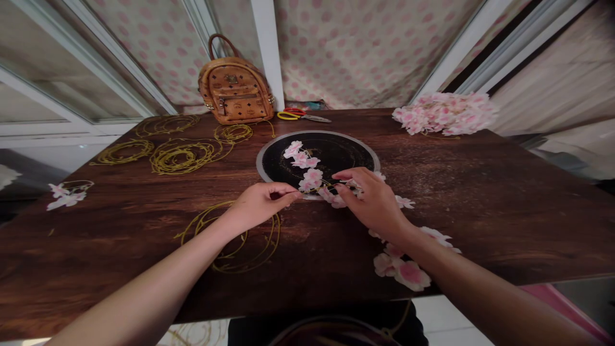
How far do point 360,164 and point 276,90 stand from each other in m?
0.443

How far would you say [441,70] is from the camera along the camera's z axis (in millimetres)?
538

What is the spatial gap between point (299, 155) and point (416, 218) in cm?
29.5

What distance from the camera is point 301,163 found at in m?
0.358

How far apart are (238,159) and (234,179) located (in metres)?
0.087

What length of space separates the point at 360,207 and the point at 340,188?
0.151ft

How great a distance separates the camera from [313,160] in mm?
366

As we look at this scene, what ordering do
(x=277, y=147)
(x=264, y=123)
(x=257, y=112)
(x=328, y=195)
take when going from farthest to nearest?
(x=264, y=123) → (x=257, y=112) → (x=277, y=147) → (x=328, y=195)

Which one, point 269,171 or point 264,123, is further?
point 264,123

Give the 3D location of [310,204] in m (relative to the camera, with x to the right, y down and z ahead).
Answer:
(0.020, 0.090, 0.301)

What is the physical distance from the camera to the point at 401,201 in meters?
0.286

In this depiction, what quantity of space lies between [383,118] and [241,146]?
1.715 ft

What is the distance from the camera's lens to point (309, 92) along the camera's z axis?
602 mm

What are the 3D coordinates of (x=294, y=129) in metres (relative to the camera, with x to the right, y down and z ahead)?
(-0.019, -0.185, 0.499)

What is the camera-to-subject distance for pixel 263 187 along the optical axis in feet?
0.773

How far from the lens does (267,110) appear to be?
0.504 metres

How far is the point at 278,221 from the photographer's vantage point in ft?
0.893

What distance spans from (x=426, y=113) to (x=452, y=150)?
16.8 centimetres

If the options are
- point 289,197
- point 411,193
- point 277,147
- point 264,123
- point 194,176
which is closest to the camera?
point 289,197

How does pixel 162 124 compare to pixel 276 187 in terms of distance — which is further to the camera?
pixel 162 124

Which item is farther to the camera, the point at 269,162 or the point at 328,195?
the point at 269,162

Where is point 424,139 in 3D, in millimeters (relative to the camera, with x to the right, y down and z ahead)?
(377, -126, 456)

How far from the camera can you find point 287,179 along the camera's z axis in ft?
1.121
